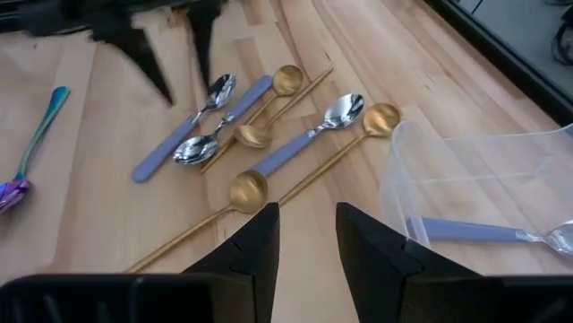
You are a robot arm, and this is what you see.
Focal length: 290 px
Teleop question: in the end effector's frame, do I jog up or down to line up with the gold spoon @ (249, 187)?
down

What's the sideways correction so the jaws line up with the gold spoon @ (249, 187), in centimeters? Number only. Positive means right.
-4.3

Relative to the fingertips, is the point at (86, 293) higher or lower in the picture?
Lower.

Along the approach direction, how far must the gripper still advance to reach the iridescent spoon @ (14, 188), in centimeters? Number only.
14.6

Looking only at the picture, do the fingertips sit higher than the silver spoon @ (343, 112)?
No.

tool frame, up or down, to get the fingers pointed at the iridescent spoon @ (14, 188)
down

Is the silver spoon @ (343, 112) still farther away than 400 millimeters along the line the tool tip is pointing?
No.

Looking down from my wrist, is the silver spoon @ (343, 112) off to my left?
No.

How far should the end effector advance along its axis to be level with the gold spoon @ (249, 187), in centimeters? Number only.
14.2

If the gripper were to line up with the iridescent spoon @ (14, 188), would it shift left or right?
left

